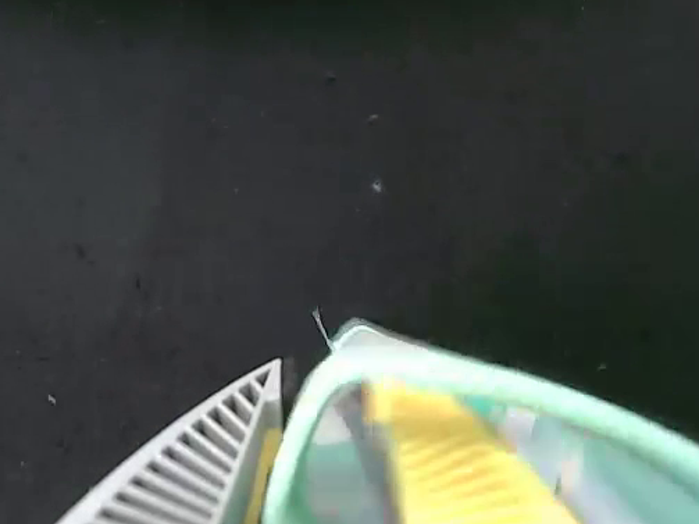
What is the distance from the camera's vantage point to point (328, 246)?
318mm

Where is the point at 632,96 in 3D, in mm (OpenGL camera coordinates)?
(164, 96, -377)

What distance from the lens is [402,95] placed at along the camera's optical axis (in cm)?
35.8

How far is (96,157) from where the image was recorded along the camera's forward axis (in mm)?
321

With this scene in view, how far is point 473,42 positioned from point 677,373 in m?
0.212

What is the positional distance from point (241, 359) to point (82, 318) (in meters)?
0.076

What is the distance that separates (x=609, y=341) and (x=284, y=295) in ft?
0.534

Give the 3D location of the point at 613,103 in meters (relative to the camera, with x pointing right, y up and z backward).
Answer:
(0.151, 0.091, -0.373)

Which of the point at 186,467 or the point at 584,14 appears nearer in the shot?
the point at 186,467

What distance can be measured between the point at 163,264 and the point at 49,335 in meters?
0.060

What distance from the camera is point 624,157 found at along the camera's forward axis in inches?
14.22

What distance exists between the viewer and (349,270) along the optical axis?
315 mm

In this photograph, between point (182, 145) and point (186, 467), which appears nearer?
point (186, 467)

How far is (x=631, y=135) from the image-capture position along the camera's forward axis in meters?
0.367

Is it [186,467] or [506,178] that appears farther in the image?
[506,178]

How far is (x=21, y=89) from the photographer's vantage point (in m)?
0.330

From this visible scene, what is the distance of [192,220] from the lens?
31.5cm

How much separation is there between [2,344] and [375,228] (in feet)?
0.606

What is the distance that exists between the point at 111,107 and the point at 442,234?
186 millimetres

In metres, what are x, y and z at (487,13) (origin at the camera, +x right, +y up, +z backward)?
(0.082, 0.148, -0.385)

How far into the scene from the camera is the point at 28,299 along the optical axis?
0.290m
